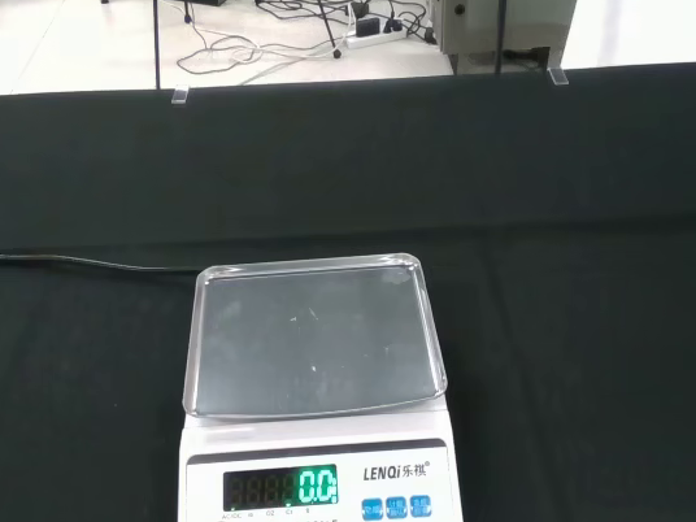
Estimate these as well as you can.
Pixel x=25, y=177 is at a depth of 898 millimeters.
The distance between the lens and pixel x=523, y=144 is 931 millimeters.
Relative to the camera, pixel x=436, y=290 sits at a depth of 742 millimeters.
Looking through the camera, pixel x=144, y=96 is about 1036 millimeters away.
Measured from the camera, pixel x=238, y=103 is 1021 millimeters away.
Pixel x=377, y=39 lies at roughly 2888 millimeters from the camera.
